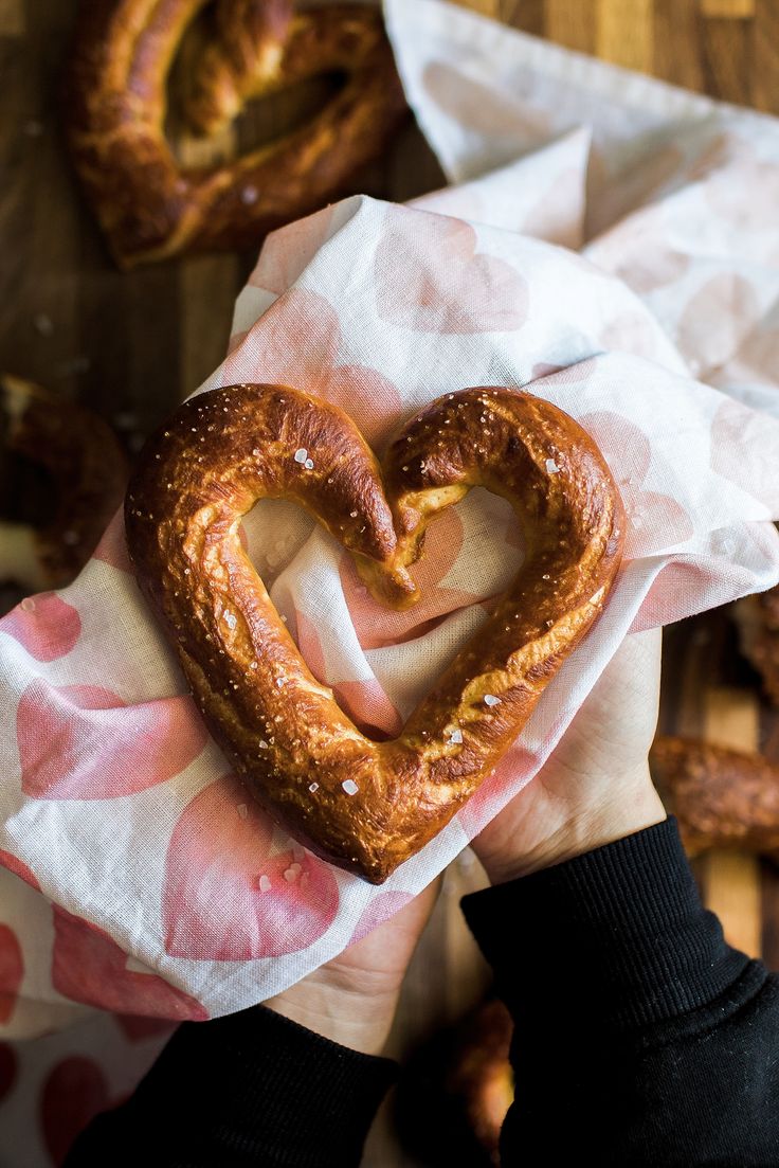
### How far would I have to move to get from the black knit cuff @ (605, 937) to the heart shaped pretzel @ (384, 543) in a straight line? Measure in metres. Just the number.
0.15

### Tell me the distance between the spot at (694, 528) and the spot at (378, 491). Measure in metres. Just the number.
0.10

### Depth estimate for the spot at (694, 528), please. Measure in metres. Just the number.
0.48

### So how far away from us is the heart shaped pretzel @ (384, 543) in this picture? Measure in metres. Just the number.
0.47

